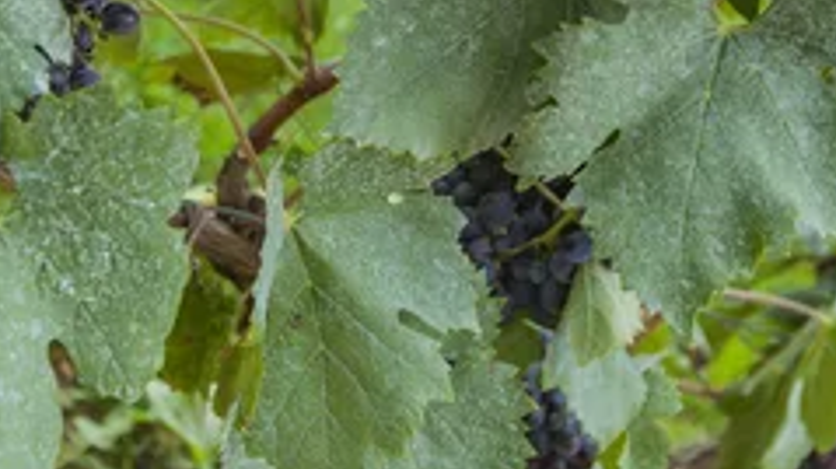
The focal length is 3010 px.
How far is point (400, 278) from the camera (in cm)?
110.6
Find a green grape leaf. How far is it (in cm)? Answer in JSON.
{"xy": [12, 313], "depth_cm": 99.2}
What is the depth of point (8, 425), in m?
0.98
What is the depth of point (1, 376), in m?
0.98
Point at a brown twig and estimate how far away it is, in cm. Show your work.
Location: (267, 134)
Endpoints: (218, 201), (327, 68)
Span in pixels = sqrt((327 - 218)**2 + (201 - 68)**2) = 172 px
Actual span ~ 7.1 cm
Depth = focal length * actual span / span in pixels = 3010 * 7.1 / 172 = 124.2 cm
